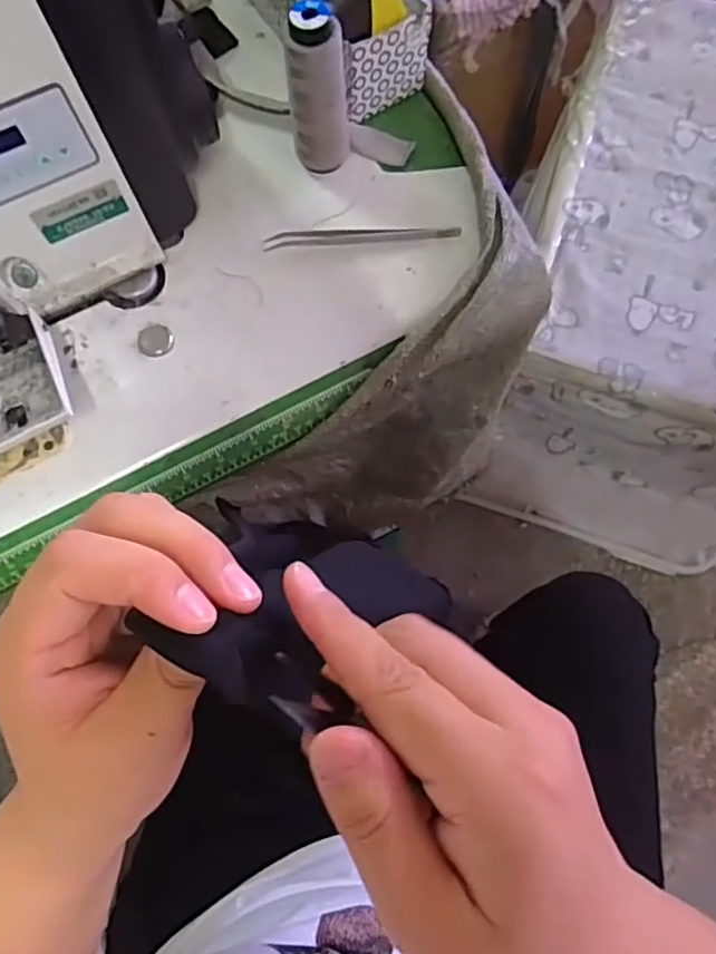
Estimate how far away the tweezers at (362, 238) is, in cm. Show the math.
Edge pixels: (263, 242), (461, 229)
True span across the line of sight ≈ 14.4 cm
Span in the image = √((461 − 263)² + (242 − 229)²) = 198 px
Focal length ≈ 650 px
Distance = focal length × true span / span in the image = 650 × 14.4 / 198 = 47.3 cm
